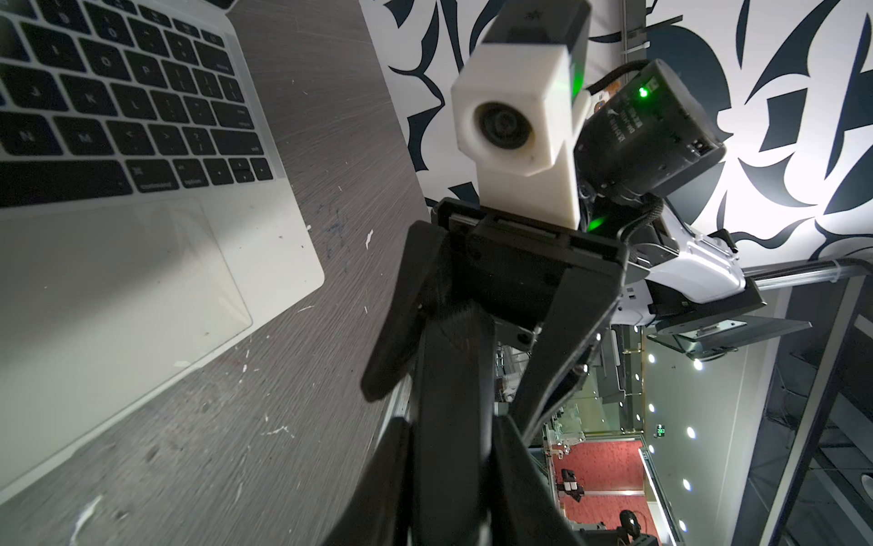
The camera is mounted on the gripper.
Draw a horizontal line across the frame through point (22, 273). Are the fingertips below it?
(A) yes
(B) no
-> (A) yes
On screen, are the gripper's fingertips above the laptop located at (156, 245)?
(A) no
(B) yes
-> (A) no
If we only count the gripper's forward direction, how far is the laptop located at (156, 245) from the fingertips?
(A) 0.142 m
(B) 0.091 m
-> (B) 0.091 m
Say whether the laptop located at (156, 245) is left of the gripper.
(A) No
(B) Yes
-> (B) Yes
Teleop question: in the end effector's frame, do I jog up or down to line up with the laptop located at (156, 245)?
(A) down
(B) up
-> (B) up
